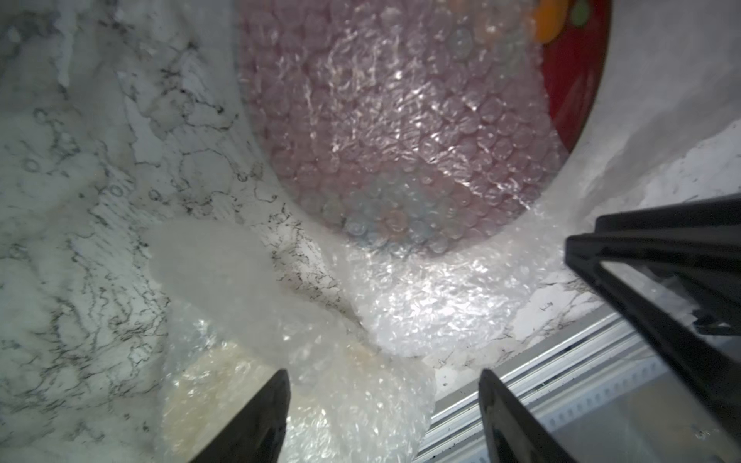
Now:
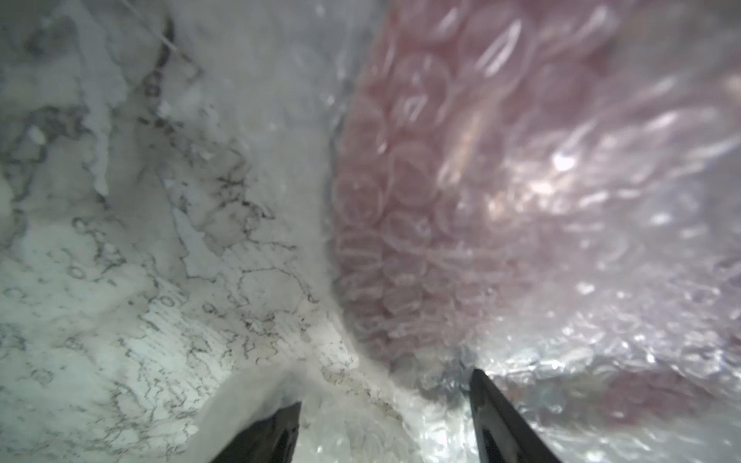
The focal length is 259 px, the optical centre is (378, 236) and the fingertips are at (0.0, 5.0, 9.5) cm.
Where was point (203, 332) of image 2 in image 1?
[149, 223]
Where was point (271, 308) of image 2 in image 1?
[208, 190]
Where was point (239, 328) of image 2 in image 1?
[182, 214]
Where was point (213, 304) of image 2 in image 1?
[158, 190]
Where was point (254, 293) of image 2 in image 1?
[193, 175]
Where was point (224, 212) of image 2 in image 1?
[166, 99]
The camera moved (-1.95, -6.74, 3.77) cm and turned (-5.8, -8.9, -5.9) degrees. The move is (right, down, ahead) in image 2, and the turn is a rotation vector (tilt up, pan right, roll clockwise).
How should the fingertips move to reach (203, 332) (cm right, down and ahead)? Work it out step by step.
Same point in image 1: (149, 223)
Lens distortion: small
Corrected for the turn = (149, 223) rotated by (5.8, 8.9, 5.9) degrees = (213, 180)
Disparity in y = 180 - 332 = -152 px
Pixels from centre = 180 - 236 = -56 px
Depth = (focal length * move down - pixels from centre * move ahead) / disparity = (259 * (-6.74) - (-56) * 3.77) / (-152) = (-1745.66 - (-211.12)) / (-152) = -1534.54 / (-152) = 10.1 cm
Right of the camera: about -6.9 cm
Down from the camera: about 3.5 cm
From the fingertips = (right, down, depth) - fingertips = (-6.9, 3.5, 10.1) - (0.0, 5.0, 9.5) = (-6.9, -1.5, 0.6) cm
Between the fingers? no
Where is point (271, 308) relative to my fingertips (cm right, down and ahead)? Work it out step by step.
Same point in image 1: (208, 190)
Lens distortion: small
Corrected for the turn = (208, 190) rotated by (5.8, 8.9, 5.9) degrees = (264, 153)
Disparity in y = 153 - 308 = -155 px
Pixels from centre = 153 - 236 = -83 px
Depth = (focal length * move down - pixels from centre * move ahead) / disparity = (259 * (-6.74) - (-83) * 3.77) / (-155) = (-1745.66 - (-312.91)) / (-155) = -1432.75 / (-155) = 9.2 cm
Right of the camera: about -3.9 cm
Down from the camera: about 2.4 cm
From the fingertips = (right, down, depth) - fingertips = (-3.9, 2.4, 9.2) - (0.0, 5.0, 9.5) = (-3.9, -2.6, -0.3) cm
Between the fingers? no
